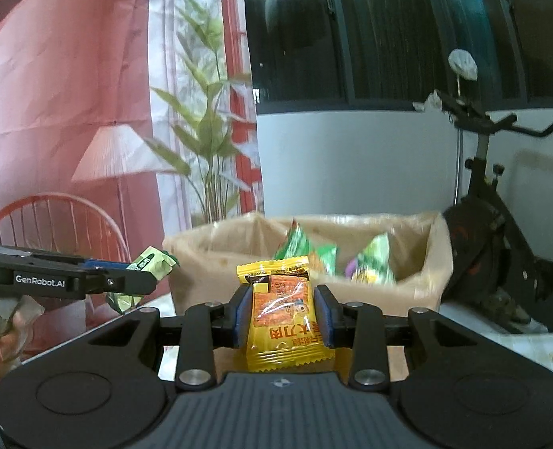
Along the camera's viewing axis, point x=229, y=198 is 90.4 cm out.
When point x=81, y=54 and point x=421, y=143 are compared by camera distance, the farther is point x=421, y=143.
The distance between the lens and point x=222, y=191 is 87.9 cm.
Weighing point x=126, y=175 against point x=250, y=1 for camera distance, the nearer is point x=126, y=175.
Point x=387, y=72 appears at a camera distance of 146.4 cm.
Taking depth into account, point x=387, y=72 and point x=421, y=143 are 46.7 cm apart.
